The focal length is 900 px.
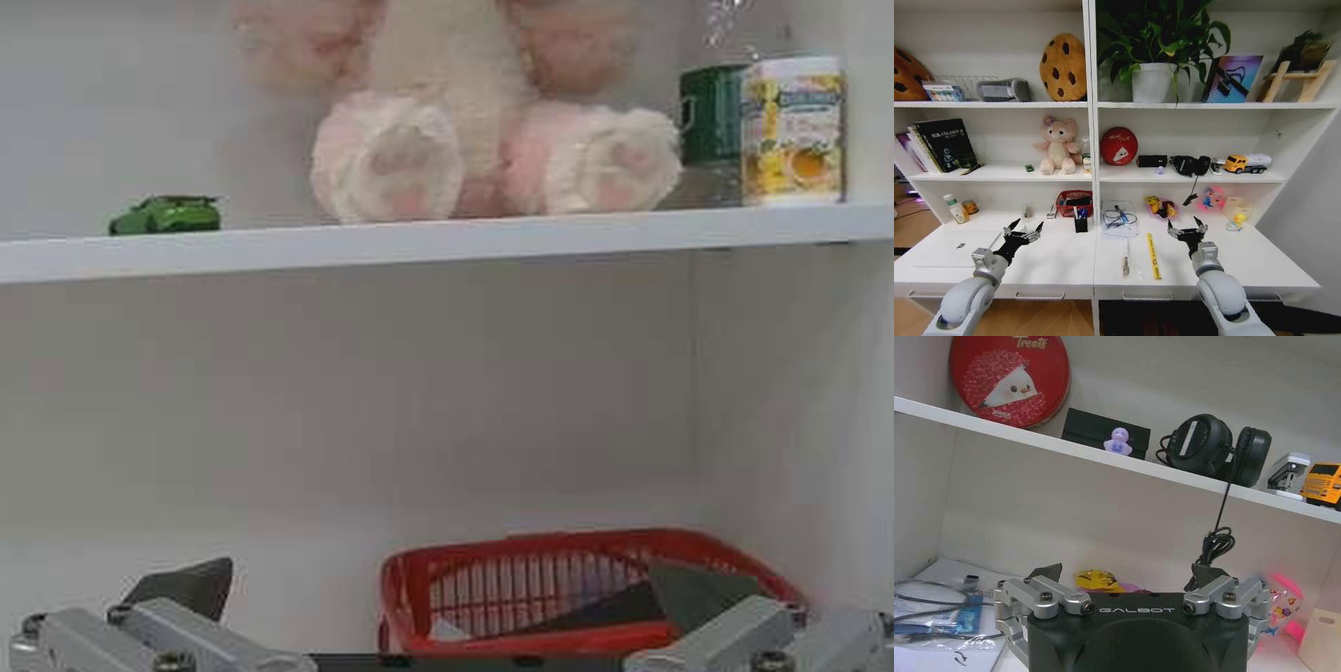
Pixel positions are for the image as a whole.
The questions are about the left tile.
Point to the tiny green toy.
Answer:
[166, 215]

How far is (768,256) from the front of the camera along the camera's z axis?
592 millimetres

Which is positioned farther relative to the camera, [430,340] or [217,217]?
[430,340]

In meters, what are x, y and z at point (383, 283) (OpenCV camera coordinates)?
(-0.047, -0.038, 0.660)

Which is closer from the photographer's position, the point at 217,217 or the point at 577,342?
the point at 217,217

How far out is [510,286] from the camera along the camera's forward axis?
677 mm

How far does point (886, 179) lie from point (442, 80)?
243 millimetres

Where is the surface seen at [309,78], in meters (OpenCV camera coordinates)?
(-0.082, -0.154, 0.541)

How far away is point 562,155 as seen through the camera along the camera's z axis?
0.48 meters

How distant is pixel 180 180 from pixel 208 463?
20.5 centimetres

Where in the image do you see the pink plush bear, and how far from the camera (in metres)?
[447,17], 0.538 metres

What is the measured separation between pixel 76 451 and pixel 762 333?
0.48m

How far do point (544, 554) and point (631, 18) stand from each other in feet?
1.26

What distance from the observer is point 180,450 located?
64.4cm

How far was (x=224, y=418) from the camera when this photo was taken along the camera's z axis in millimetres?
648

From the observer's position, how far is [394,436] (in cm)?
67.0

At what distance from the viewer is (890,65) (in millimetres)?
467

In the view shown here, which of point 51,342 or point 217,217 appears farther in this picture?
point 51,342

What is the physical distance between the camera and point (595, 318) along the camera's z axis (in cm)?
69.0
